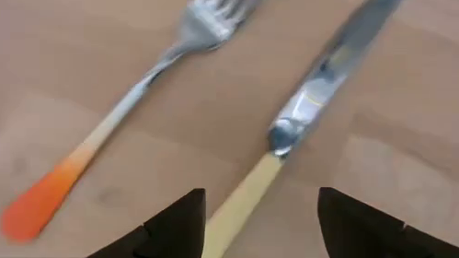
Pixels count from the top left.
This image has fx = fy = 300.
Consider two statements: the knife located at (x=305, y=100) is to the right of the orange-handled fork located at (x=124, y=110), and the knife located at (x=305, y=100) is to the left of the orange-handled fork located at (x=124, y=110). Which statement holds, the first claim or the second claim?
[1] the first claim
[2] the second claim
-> [1]
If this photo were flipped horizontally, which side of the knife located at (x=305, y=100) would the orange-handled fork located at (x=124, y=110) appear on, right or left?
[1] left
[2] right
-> [2]
